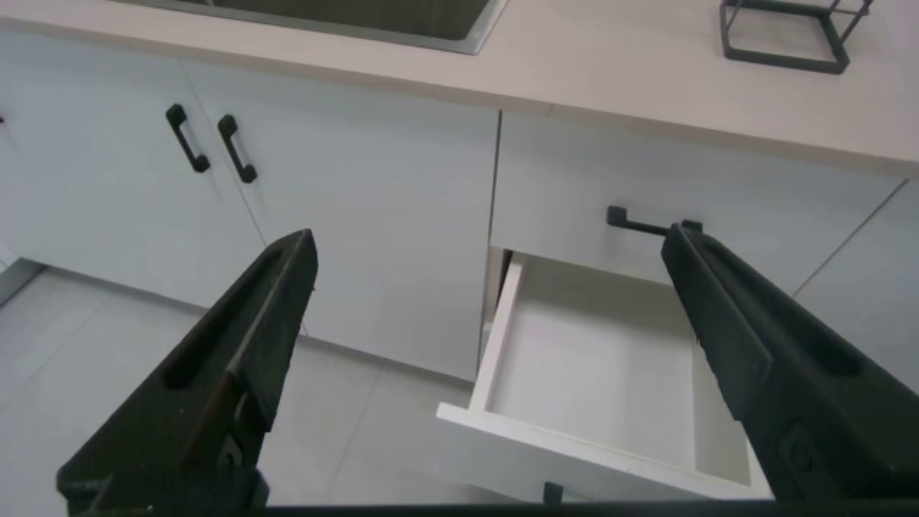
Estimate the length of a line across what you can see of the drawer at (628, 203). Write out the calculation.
Physical size ~ 36.0 cm
Edges: (498, 181), (843, 242)
Apparent size = sqrt((843 - 498)**2 + (242 - 181)**2) = 350 px
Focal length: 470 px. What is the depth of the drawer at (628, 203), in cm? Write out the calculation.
Distance from the camera = focal length * physical size / apparent size = 470 * 36.0 / 350 = 48.3 cm
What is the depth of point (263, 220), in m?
0.72
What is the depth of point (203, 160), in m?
0.64
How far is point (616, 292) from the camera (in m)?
0.79
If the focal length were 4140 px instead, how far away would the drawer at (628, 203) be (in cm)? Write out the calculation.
Distance from the camera = focal length * physical size / apparent size = 4140 * 36.0 / 350 = 425.8 cm
